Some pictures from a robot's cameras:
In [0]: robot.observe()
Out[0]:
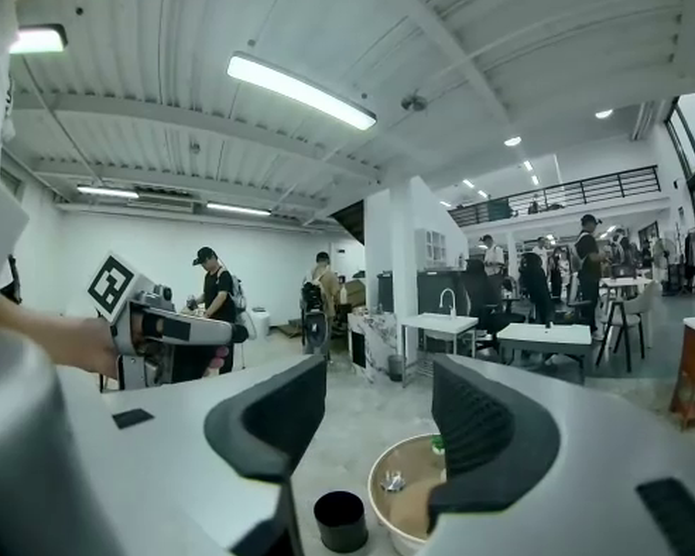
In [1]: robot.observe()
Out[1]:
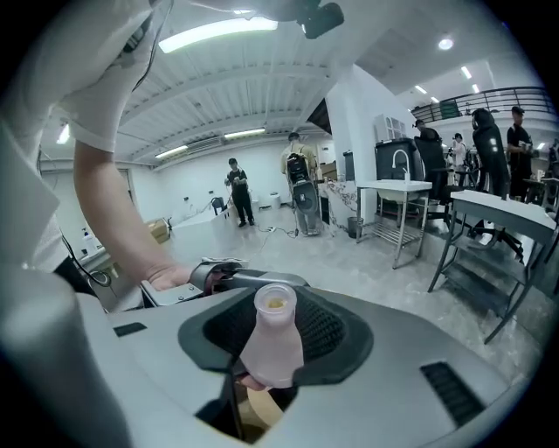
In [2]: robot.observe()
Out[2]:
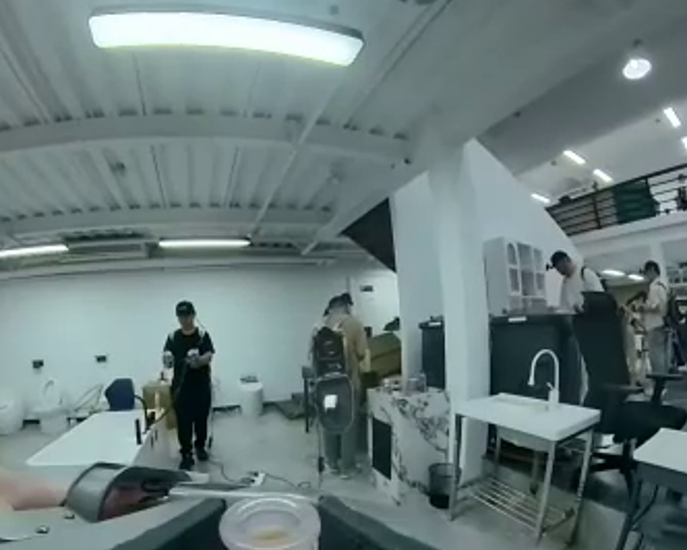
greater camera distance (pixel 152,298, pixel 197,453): pixel 152,298
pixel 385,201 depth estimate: 3.88 m
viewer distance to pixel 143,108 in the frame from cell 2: 1.87 m
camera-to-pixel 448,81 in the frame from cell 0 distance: 1.23 m
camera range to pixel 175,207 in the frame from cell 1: 4.79 m
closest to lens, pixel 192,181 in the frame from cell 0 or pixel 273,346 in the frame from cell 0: pixel 192,181 in the frame from cell 0
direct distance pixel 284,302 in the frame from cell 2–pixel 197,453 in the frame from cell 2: 3.20 m
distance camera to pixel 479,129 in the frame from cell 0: 1.67 m
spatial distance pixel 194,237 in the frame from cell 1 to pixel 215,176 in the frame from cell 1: 3.66 m
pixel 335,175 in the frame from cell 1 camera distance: 2.87 m
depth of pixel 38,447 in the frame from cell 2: 2.30 m
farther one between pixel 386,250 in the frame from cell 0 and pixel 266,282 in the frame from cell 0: pixel 266,282 in the frame from cell 0
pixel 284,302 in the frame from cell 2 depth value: 5.49 m
